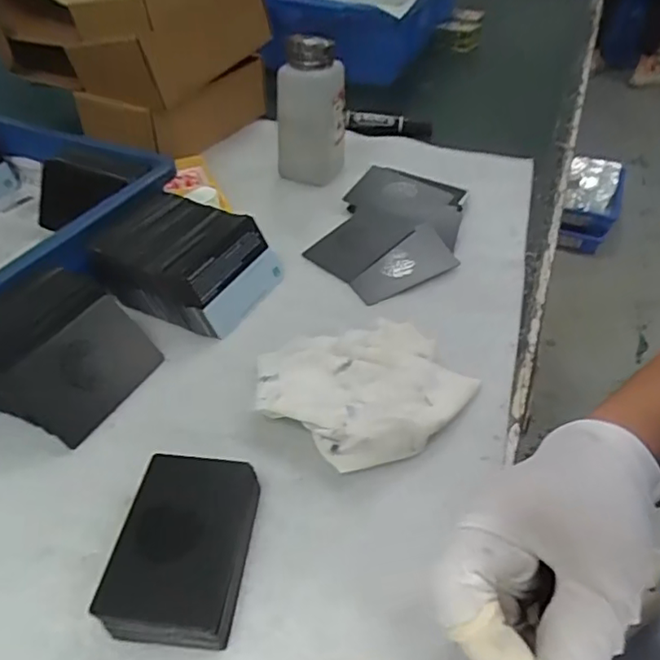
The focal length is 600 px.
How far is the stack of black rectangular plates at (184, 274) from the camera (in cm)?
44.2
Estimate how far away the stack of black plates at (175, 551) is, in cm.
29.2
